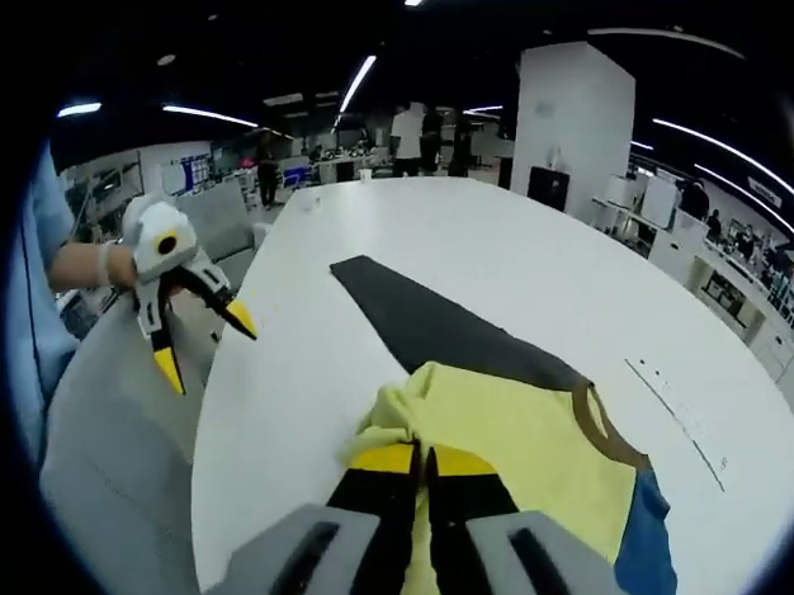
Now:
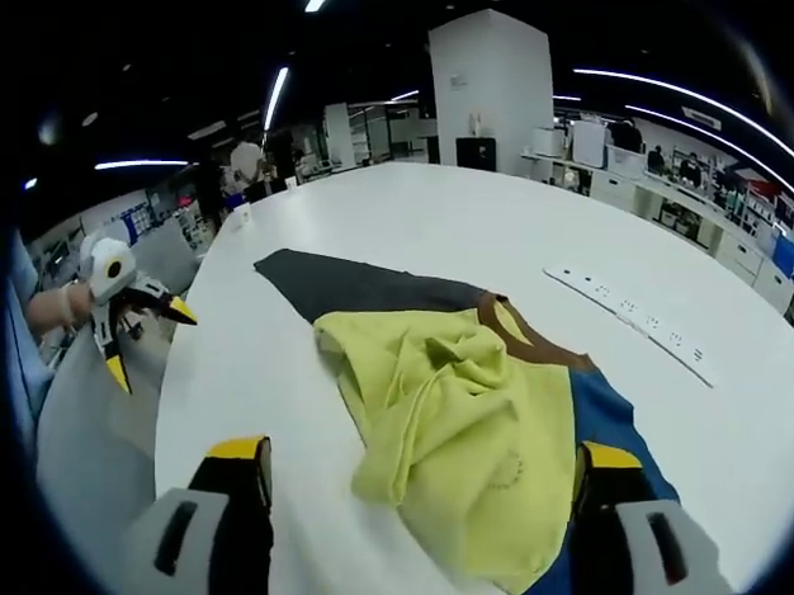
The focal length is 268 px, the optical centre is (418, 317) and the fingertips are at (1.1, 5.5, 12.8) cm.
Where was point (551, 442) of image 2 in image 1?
[606, 532]
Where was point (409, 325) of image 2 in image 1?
[508, 397]
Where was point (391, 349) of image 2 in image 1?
[483, 418]
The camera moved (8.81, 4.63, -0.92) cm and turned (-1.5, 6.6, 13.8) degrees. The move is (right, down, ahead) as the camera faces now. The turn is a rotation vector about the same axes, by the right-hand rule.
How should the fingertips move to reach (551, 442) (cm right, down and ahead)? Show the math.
In image 1: (606, 532)
Lens distortion: too large to triangulate
Depth by eye ≈ 16.2 cm
Right of the camera ≈ 9.6 cm
Down from the camera ≈ 9.0 cm
Offset = (right, down, depth) - fingertips = (9.6, 9.0, 16.2) - (1.1, 5.5, 12.8) = (8.5, 3.5, 3.4) cm
Between the fingers? no
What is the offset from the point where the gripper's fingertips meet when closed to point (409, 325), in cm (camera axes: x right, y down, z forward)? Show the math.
In image 1: (508, 397)
Lens distortion: too large to triangulate
Depth by eye ≈ 27.2 cm
Right of the camera = (x - centre x) × depth / focal length = (409 - 418) × 27.2 / 268 = -0.9 cm
Down from the camera = (y - centre y) × depth / focal length = (325 - 317) × 27.2 / 268 = 0.8 cm
Offset = (right, down, depth) - fingertips = (-0.9, 0.8, 27.2) - (1.1, 5.5, 12.8) = (-2.0, -4.7, 14.4) cm
Between the fingers? no
